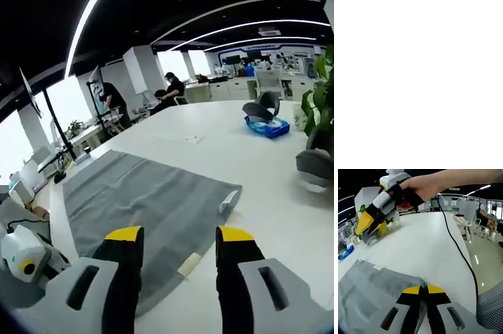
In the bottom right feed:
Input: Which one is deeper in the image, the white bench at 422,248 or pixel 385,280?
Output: The white bench at 422,248.
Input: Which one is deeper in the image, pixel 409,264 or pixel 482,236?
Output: Pixel 482,236.
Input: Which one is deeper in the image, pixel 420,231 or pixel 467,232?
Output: Pixel 467,232.
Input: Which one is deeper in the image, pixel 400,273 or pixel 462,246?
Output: Pixel 462,246.
